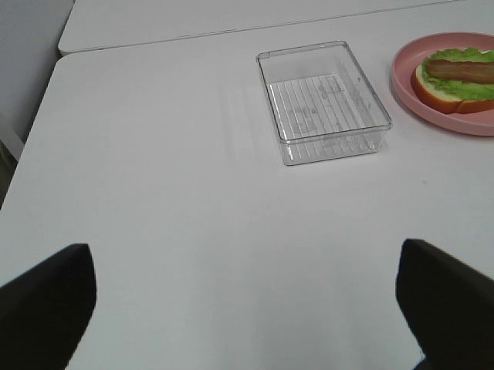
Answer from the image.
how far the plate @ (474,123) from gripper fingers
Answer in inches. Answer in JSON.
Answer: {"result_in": 17.7}
